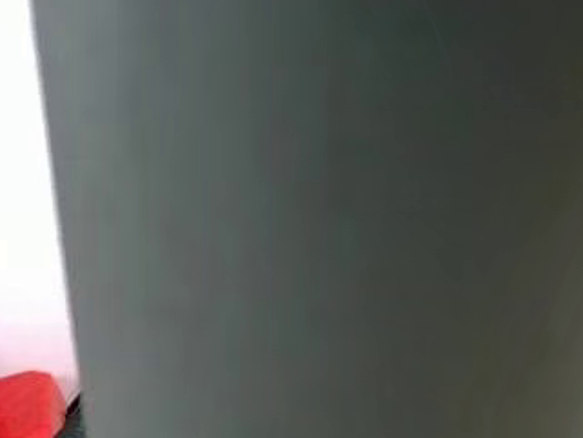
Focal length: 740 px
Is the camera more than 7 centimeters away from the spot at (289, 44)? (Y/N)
N
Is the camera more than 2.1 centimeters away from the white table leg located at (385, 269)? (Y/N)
Y
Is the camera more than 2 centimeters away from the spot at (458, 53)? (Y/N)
Y
